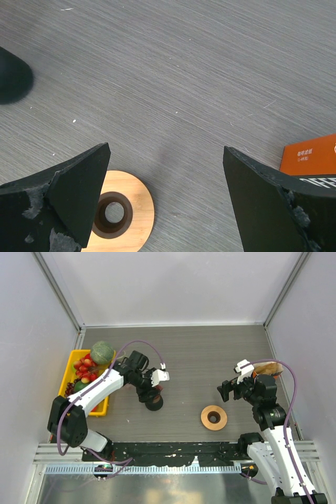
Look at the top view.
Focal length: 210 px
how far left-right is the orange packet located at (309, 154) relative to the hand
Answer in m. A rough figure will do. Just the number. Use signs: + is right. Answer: 0.19
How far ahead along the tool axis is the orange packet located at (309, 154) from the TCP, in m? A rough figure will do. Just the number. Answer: 0.06
